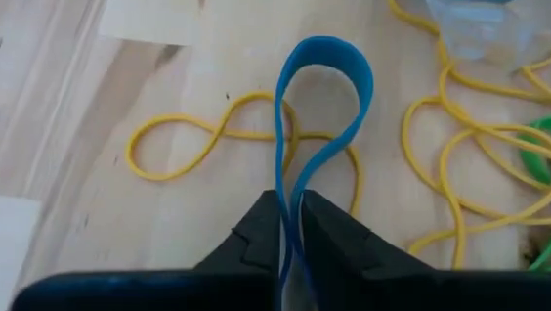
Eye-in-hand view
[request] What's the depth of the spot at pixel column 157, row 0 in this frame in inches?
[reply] Looks like 5.4 inches.
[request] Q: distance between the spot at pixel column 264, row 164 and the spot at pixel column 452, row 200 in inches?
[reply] About 2.7 inches, straight-line.
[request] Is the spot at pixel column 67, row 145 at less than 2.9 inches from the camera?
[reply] nope
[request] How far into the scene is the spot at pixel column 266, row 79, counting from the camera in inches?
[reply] I'd say 5.1 inches.
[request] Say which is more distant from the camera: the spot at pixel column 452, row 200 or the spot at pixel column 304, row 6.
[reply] The spot at pixel column 304, row 6 is more distant.
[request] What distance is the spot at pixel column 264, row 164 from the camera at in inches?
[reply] 4.7 inches or so.
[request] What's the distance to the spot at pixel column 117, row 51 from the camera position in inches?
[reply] 5.1 inches from the camera.
